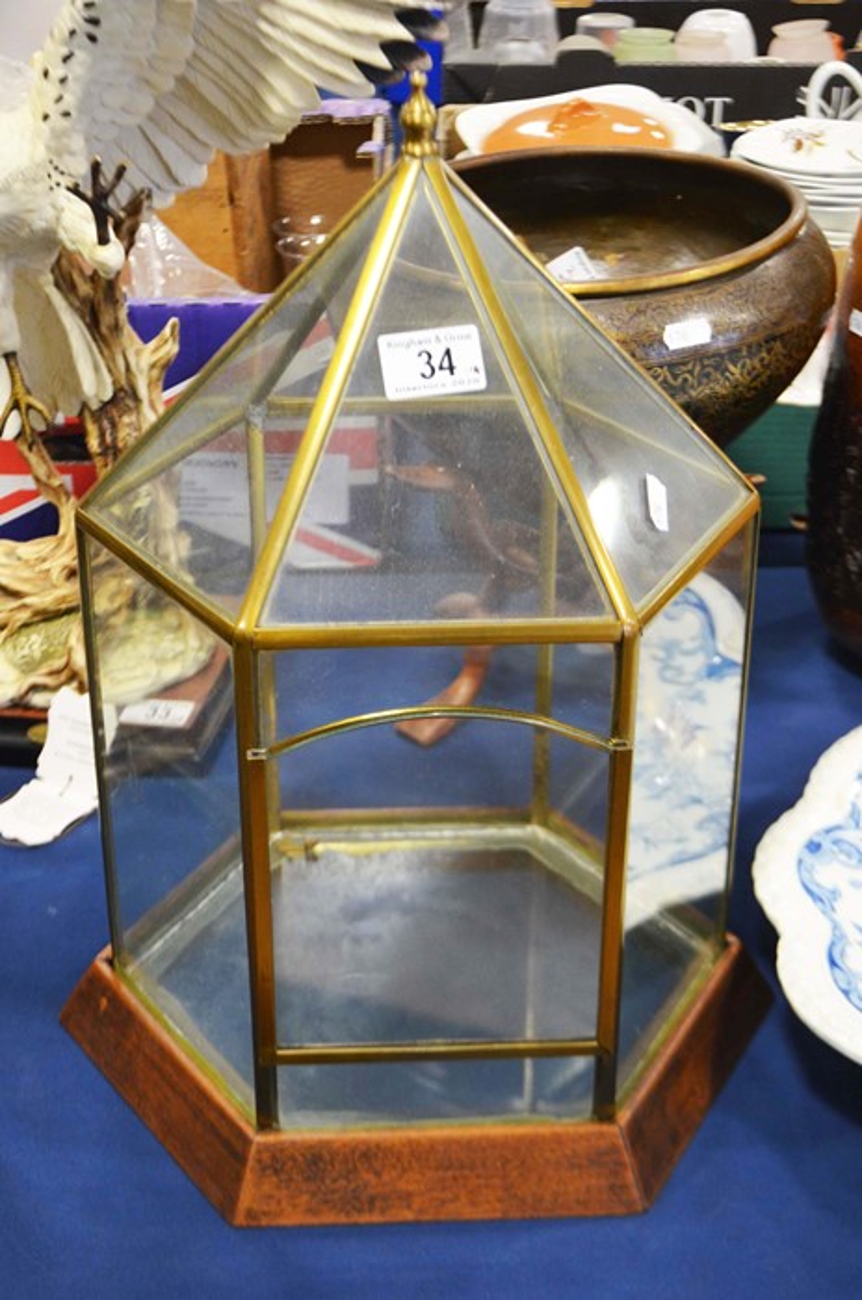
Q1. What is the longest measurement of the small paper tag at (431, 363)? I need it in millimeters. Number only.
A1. 44

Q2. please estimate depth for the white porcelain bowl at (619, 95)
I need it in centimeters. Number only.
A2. 182.3

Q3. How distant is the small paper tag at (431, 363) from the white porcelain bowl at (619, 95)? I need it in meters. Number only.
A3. 0.843

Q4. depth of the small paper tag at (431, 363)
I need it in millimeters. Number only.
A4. 1046

